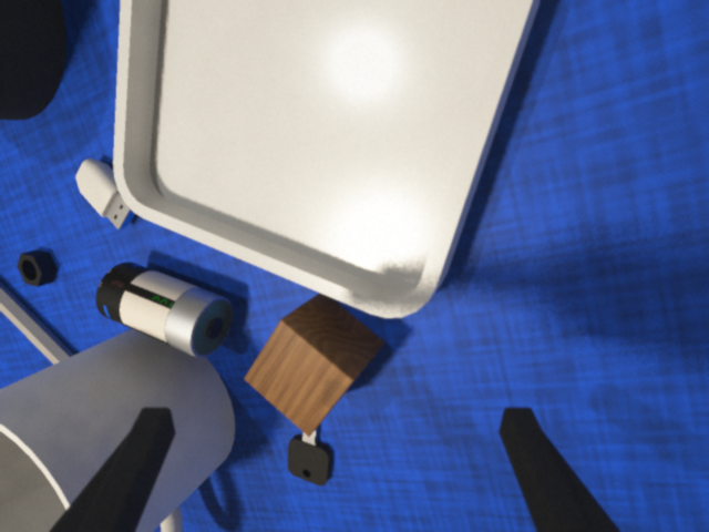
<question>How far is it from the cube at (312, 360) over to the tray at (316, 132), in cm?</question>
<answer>Approximately 8 centimetres.</answer>
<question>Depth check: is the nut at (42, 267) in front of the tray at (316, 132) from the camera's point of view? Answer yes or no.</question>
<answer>No.</answer>
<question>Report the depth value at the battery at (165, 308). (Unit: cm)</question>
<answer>Approximately 18 centimetres.</answer>
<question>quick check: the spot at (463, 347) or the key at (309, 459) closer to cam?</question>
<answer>The spot at (463, 347).</answer>
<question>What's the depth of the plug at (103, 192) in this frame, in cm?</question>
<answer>Approximately 20 centimetres.</answer>
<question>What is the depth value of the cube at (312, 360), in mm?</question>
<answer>Approximately 149 millimetres.</answer>
